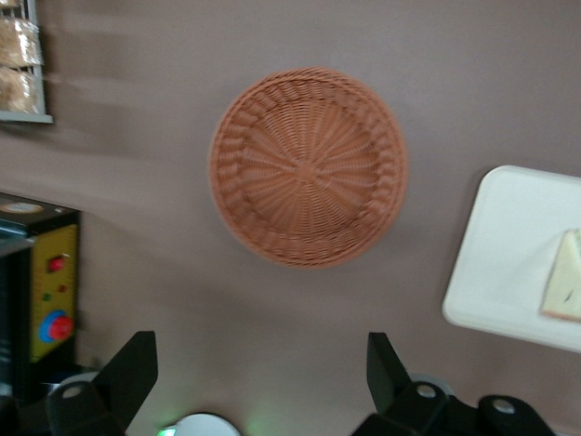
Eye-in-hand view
Question: What's the depth of the spot at pixel <111, 185> in this frame?
Answer: 639mm

Question: Give the pixel coordinates of the basket.
Answer: <308, 167>

Question: The spot at pixel <517, 138> closer than 900mm to the lens?
Answer: yep

